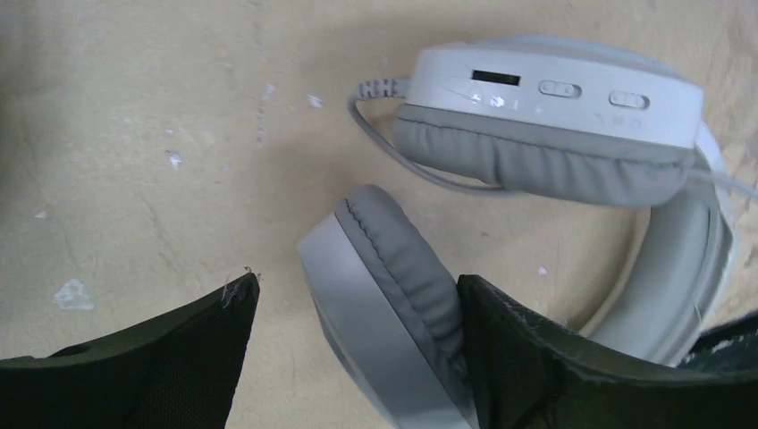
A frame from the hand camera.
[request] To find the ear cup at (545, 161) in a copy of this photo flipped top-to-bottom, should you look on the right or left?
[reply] right
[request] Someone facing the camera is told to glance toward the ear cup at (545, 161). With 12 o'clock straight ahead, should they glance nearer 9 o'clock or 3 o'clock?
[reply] 9 o'clock
